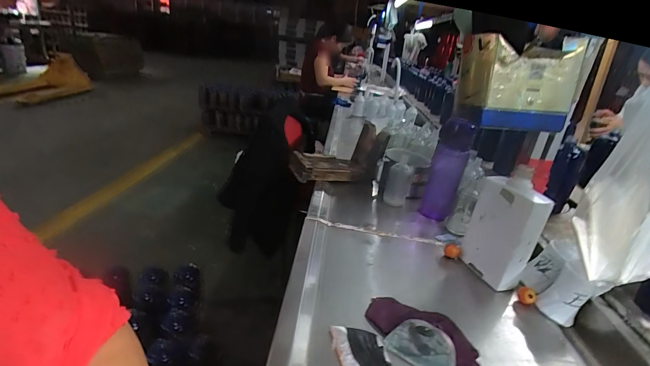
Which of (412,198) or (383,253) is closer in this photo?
(383,253)

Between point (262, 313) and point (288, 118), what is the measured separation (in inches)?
29.99

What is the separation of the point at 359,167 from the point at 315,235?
0.338 metres

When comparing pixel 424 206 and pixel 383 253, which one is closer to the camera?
pixel 383 253

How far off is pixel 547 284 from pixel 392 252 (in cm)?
26.5

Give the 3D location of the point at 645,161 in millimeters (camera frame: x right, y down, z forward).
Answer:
(336, -23, 361)

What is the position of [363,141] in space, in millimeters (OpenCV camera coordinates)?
(114, -124, 1021)

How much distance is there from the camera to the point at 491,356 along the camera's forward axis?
47.1cm

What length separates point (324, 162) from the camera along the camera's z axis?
96.5 centimetres

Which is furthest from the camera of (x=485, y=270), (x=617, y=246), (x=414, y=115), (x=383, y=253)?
(x=414, y=115)

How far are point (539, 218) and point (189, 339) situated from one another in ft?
2.839

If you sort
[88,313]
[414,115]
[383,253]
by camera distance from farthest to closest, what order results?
[414,115], [383,253], [88,313]

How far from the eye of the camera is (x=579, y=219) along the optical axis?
40.6cm

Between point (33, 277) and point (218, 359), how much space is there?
733 mm

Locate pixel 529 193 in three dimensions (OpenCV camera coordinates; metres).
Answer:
(0.340, 0.017, 0.572)

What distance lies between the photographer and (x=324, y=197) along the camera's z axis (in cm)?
88.1

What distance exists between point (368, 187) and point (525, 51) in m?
0.497

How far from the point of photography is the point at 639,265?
1.336 feet

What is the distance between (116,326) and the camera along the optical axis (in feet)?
0.965

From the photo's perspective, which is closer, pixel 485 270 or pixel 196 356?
pixel 485 270

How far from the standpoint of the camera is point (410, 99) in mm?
2690

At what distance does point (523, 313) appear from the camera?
587mm

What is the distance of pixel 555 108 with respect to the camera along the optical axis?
542mm
